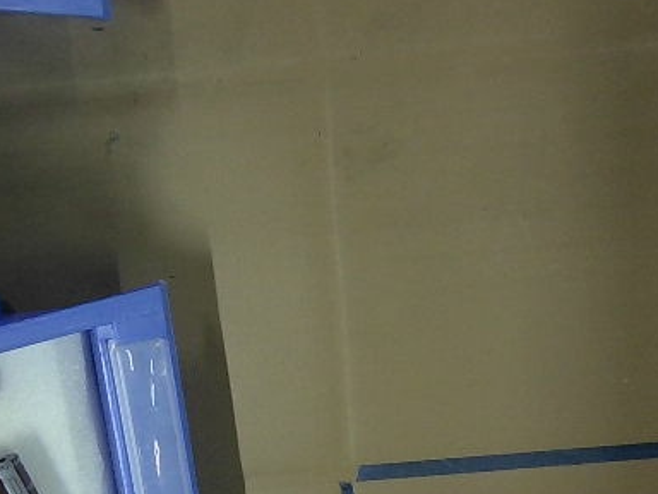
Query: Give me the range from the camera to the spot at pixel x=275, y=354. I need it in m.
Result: 0.450
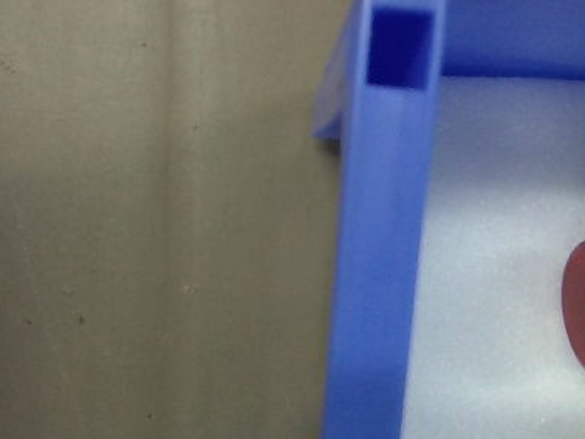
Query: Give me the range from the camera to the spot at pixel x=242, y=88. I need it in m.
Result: 0.231
